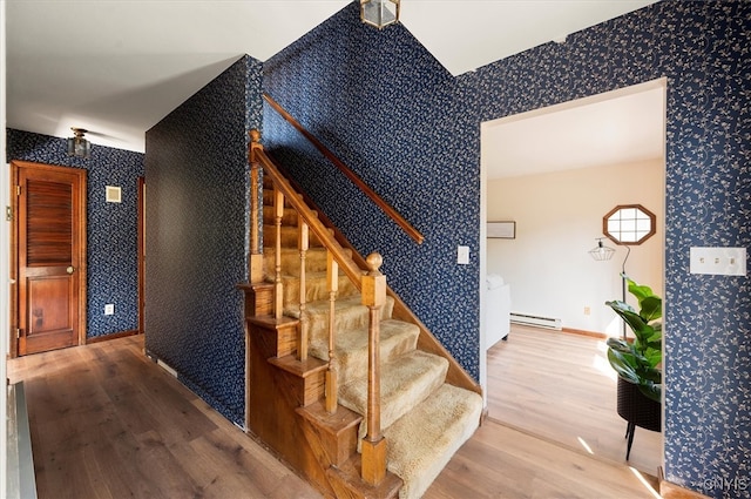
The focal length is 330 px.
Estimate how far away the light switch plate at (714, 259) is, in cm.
147.7
